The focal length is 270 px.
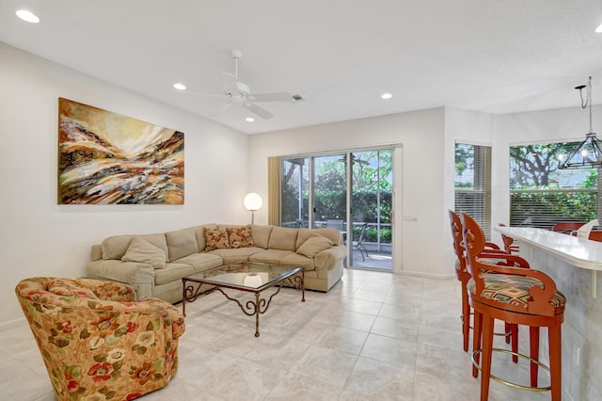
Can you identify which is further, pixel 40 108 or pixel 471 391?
pixel 40 108

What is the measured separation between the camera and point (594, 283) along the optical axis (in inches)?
53.4

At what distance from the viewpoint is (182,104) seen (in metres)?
4.27

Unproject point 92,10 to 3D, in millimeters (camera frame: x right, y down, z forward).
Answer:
(-1678, -1527, 2201)

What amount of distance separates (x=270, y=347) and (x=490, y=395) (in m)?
1.62

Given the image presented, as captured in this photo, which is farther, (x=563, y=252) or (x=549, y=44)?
(x=549, y=44)

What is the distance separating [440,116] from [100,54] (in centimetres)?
468

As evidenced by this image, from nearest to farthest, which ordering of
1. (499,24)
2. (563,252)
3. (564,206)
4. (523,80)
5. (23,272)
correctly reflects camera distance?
1. (563,252)
2. (499,24)
3. (23,272)
4. (523,80)
5. (564,206)

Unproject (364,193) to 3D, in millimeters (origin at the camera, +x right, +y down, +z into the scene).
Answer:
(1197, -133, 5152)

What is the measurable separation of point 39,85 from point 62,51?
47 centimetres

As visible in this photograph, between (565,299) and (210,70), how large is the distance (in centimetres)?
368

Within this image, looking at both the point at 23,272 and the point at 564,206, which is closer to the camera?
the point at 23,272

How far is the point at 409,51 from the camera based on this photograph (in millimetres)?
2797

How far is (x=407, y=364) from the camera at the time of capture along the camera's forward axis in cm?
214

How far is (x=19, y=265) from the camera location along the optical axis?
2.74 metres

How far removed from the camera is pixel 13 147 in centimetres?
272

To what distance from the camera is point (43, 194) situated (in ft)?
9.57

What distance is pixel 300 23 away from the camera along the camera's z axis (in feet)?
7.73

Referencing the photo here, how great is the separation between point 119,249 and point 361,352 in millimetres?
2991

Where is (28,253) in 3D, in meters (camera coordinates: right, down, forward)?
(-2.79, 0.54, 2.80)

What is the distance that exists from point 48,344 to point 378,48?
342 cm

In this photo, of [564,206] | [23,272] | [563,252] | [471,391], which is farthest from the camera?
[564,206]

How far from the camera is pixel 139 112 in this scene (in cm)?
387
